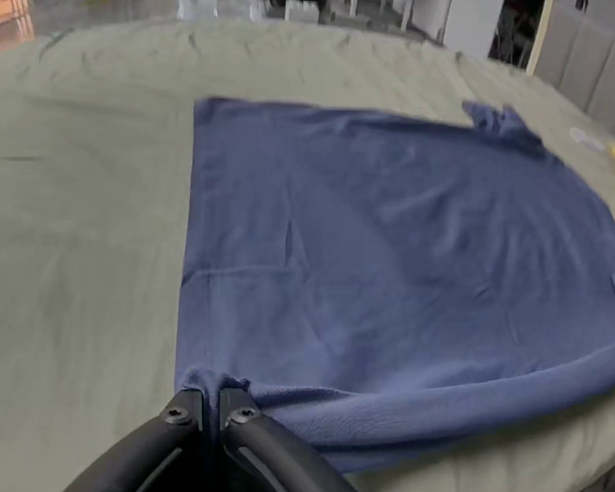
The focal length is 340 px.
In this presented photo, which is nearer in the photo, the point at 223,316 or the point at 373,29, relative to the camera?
the point at 223,316

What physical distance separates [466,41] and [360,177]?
3.336 metres

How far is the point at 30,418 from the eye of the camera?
0.143 meters

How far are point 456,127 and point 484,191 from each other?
0.470 feet

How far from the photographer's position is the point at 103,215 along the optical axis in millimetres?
262

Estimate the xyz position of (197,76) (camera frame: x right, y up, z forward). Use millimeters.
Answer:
(-167, 282, 498)

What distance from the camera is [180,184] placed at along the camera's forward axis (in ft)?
1.004

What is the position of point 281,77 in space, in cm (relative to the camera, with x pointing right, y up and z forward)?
(-3.1, 28.0, 53.1)

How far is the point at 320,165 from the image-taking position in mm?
365

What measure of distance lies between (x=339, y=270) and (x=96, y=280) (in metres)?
0.188

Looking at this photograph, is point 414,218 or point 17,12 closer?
point 414,218

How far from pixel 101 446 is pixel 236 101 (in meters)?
0.435

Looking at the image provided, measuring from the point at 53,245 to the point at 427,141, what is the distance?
47.1 centimetres

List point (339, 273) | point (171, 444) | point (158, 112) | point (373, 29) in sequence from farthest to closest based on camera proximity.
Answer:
point (373, 29), point (158, 112), point (339, 273), point (171, 444)

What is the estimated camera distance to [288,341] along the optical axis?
0.224 meters

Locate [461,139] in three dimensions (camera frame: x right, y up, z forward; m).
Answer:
(0.249, 0.160, 0.497)

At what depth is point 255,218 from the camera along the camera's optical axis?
0.293m

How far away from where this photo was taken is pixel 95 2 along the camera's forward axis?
353.5 centimetres

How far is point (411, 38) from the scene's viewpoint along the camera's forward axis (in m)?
3.281

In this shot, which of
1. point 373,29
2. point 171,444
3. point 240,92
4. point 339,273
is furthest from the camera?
point 373,29

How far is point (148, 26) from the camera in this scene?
2.417 feet

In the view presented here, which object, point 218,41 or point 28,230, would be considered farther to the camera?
point 218,41

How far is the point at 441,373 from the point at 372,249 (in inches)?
4.60
